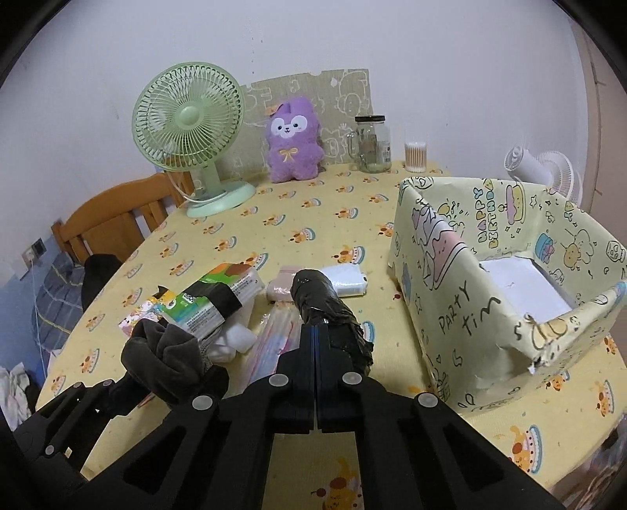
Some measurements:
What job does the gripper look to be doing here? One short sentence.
It seems to be picking up items from a cluttered table, possibly to put them in the open box.
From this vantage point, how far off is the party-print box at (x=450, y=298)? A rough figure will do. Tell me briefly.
Somewhere near 10 cm.
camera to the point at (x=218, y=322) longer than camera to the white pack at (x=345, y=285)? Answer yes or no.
No
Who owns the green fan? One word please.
Unknown
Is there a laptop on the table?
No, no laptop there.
